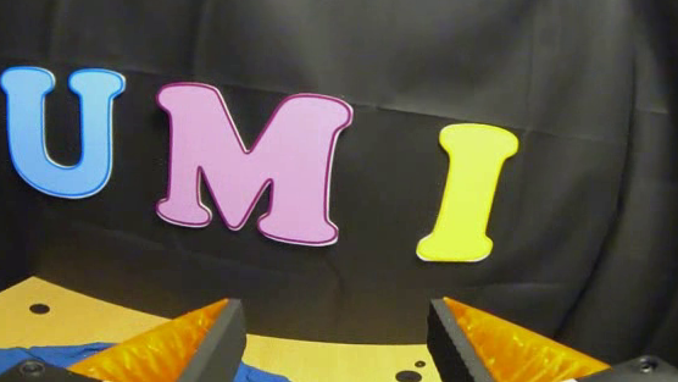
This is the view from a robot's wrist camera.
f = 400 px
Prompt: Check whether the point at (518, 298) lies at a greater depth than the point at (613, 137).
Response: yes

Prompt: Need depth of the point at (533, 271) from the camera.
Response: 77.4 cm from the camera.

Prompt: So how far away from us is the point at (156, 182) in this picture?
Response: 69.6 cm from the camera.

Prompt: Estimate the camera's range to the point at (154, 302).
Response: It's about 82.2 cm away.

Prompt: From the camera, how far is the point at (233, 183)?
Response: Estimated at 68.6 cm.

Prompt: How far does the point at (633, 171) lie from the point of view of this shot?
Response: Depth: 67.6 cm.

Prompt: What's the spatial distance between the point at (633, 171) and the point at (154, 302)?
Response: About 112.8 cm.

